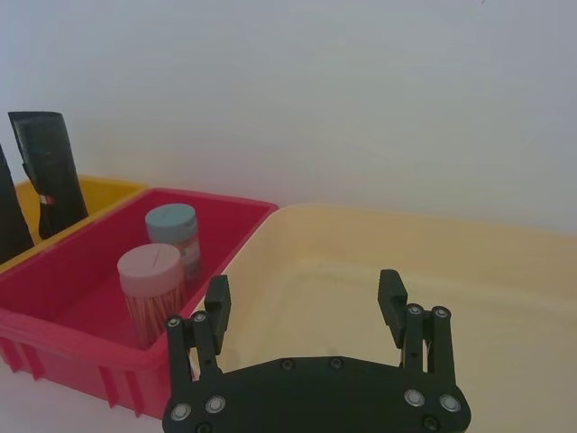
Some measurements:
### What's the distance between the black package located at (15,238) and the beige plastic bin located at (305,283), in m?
0.293 m.

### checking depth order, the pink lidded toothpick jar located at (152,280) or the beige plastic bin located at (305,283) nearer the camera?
The pink lidded toothpick jar.

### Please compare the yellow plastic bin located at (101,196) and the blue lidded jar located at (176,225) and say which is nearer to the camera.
The blue lidded jar.

